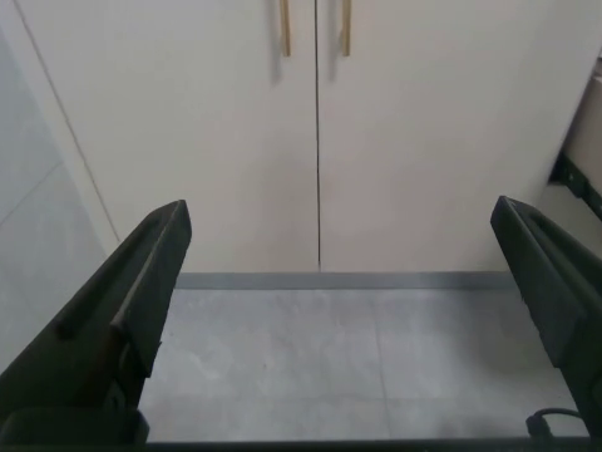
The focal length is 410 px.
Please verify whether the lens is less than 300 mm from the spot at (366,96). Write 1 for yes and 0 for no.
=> 0
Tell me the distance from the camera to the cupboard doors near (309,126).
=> 663 mm
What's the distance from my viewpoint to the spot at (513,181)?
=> 719 mm
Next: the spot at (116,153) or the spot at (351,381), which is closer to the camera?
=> The spot at (116,153)
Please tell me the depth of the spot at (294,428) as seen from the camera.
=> 735 mm
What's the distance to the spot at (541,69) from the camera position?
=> 590 mm
